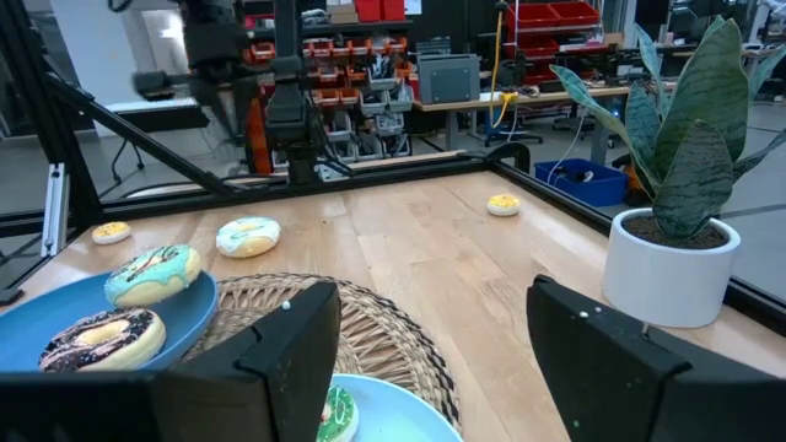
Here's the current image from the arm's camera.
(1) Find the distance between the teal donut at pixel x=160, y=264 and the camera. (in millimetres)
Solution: 361 mm
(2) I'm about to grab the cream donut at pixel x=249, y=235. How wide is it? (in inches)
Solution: 3.2 in
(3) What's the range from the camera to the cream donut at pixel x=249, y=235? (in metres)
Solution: 0.516 m
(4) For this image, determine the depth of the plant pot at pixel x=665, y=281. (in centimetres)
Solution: 32.8 cm
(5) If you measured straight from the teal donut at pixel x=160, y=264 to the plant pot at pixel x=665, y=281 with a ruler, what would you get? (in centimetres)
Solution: 44.0 cm
